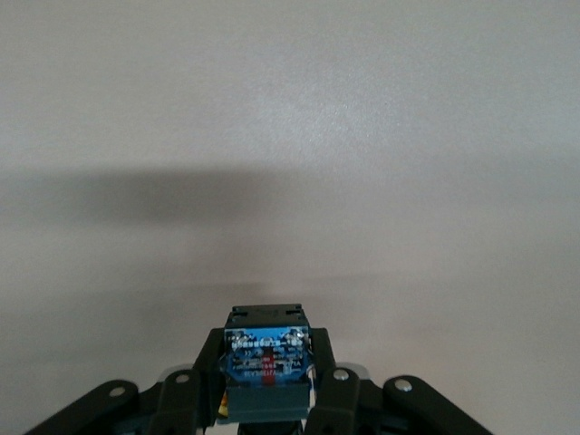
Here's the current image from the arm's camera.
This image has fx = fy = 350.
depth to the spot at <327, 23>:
182 millimetres
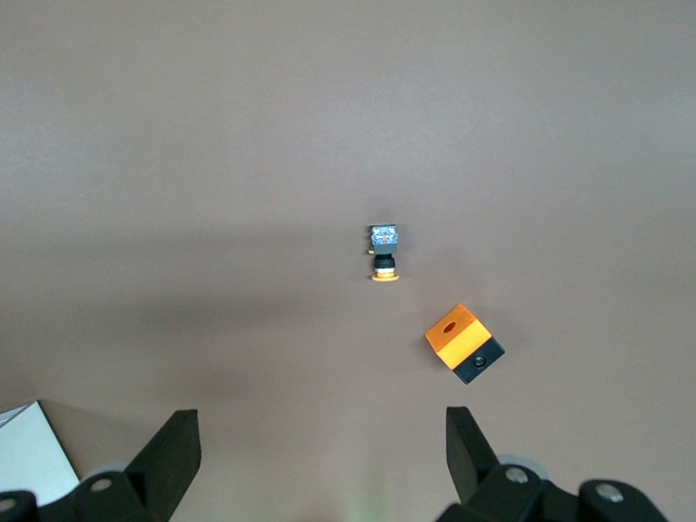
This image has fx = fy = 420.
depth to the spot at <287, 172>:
573 millimetres
